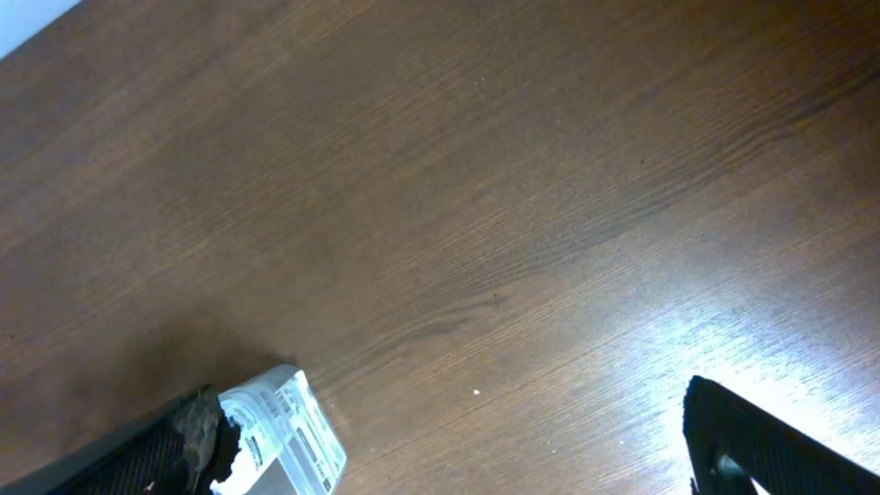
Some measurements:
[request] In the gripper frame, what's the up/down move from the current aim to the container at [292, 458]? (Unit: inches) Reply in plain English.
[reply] Aligning the fingers with the container, as seen in the wrist camera, takes a vertical move of 7.9 inches down.
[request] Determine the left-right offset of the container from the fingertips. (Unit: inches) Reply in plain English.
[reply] The left/right gap between the gripper fingers and the container measures 4.1 inches to the left.
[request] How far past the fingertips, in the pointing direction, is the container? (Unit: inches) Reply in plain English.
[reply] To be level with the container, the gripper must still advance 6.0 inches.
